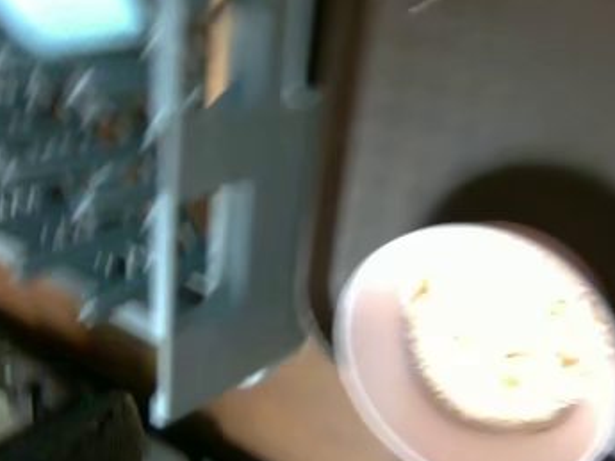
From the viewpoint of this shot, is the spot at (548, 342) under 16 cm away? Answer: nope
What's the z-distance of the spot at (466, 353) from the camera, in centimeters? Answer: around 26.4 cm
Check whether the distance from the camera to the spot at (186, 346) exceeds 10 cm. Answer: yep
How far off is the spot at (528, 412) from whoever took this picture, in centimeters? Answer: around 25.0 cm
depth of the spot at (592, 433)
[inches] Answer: around 8.5 in
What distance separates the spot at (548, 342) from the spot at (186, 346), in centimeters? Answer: around 15.8 cm
